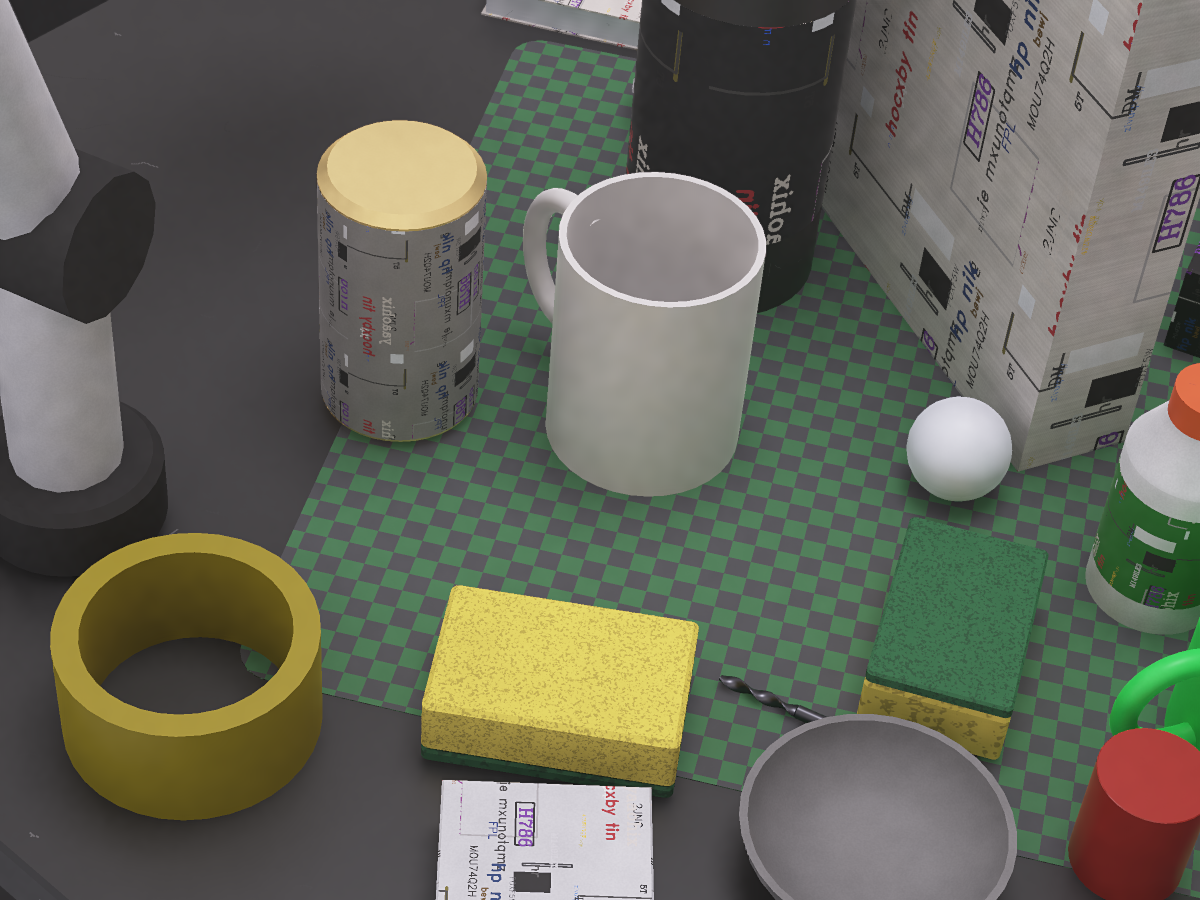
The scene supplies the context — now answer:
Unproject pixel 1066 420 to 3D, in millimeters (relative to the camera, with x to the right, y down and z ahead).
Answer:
(193, -12, 1019)

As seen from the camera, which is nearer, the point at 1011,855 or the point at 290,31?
the point at 1011,855

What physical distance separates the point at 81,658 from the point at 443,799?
5.58 inches

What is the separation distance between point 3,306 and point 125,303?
19.2cm

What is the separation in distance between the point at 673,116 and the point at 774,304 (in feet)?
0.368

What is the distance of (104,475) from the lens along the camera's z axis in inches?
37.20

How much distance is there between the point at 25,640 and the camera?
93.3 cm

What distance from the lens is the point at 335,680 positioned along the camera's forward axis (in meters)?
0.929

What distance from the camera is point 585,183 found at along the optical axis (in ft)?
3.765

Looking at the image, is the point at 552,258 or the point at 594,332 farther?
the point at 552,258

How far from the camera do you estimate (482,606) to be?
3.010ft

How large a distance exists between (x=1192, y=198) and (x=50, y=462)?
44.9cm

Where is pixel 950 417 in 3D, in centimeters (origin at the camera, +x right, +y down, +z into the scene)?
(14.1, -1.3, 99.2)

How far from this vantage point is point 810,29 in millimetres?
986

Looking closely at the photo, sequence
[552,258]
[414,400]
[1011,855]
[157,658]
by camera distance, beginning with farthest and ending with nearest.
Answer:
1. [552,258]
2. [414,400]
3. [157,658]
4. [1011,855]

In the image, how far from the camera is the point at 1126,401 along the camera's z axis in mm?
1027

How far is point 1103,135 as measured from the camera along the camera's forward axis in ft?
2.978

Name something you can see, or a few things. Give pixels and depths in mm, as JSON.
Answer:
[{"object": "sponge", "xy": [558, 690], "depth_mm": 891}, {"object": "ball", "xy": [959, 449], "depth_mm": 987}]
